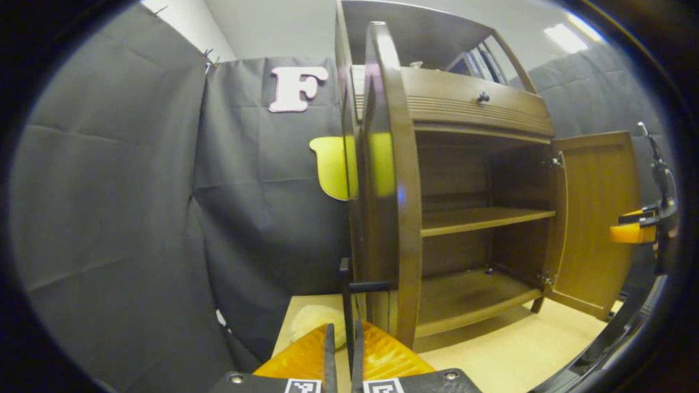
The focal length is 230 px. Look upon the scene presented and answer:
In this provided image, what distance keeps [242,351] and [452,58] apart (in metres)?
1.892

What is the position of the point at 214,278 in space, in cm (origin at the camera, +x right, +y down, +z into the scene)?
(-60.1, 40.7, 81.1)

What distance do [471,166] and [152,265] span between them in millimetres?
1208

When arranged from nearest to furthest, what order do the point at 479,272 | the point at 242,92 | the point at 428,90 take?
1. the point at 428,90
2. the point at 479,272
3. the point at 242,92

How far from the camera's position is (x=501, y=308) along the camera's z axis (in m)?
0.461

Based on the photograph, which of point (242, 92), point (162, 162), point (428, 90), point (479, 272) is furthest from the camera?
point (242, 92)

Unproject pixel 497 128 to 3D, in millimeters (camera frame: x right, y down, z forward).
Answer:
(361, -194, 440)

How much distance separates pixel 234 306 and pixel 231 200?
561 millimetres

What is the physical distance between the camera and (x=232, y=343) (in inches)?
29.84

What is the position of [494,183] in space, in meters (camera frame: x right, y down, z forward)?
(0.596, -0.071, 0.791)

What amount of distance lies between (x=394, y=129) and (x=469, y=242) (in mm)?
871

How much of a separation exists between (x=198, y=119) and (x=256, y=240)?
0.710 m

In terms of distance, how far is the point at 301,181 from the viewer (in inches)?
38.22

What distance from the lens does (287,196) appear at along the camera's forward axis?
3.118 ft

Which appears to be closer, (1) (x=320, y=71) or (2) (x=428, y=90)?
(2) (x=428, y=90)

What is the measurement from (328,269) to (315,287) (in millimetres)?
118

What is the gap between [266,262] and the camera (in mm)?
904

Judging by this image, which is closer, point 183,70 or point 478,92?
point 478,92

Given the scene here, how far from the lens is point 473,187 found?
2.576 ft

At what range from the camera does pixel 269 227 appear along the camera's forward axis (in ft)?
3.013

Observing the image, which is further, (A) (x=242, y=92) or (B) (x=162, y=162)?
(A) (x=242, y=92)

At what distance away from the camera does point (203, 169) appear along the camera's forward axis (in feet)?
2.743

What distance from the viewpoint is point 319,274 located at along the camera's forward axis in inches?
37.63
